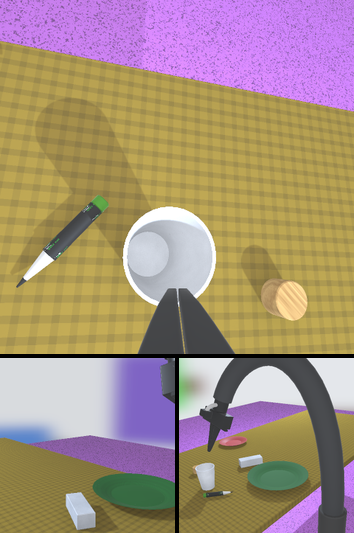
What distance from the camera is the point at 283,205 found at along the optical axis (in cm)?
37.4

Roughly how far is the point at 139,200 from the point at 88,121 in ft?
0.366

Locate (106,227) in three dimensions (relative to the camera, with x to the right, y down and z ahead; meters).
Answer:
(-0.077, 0.055, 0.297)

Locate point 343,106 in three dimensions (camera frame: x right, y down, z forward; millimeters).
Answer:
(939, -399, 1606)

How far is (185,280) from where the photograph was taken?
24.5 centimetres

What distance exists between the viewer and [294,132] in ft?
1.352

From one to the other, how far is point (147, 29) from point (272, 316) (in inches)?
53.68

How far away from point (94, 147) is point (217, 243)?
0.607ft

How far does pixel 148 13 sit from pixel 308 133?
1.251m

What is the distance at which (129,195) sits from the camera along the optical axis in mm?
313

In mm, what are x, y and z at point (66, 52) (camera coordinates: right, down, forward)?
(-486, -542, 1175)

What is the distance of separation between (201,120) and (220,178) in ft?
0.270

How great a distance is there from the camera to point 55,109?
312 mm

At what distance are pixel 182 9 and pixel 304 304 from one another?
151.8 cm

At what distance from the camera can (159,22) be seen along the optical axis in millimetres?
1369

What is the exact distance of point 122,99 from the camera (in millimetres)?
341

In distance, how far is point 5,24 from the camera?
1.123 m

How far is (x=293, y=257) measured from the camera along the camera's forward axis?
1.175 feet
